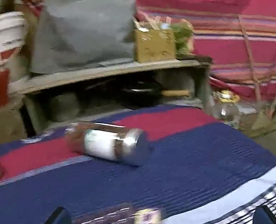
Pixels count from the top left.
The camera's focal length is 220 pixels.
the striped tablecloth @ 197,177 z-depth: 29.7 cm
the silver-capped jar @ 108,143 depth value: 34.1 cm
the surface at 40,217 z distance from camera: 25.8 cm
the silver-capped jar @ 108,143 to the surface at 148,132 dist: 11.0 cm
